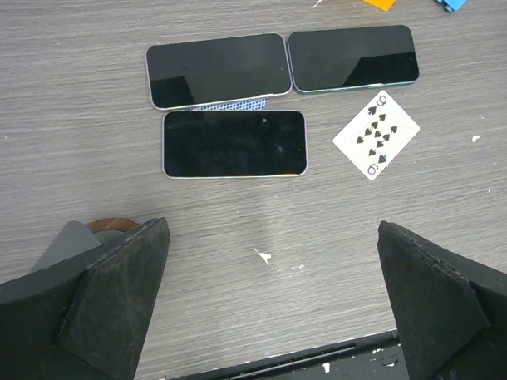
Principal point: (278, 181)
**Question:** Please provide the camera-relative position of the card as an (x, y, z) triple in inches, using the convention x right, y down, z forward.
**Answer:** (4.5, -2.2, 15.8)

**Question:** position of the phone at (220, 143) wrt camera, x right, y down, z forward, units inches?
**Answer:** (-2.3, -1.5, 14.5)

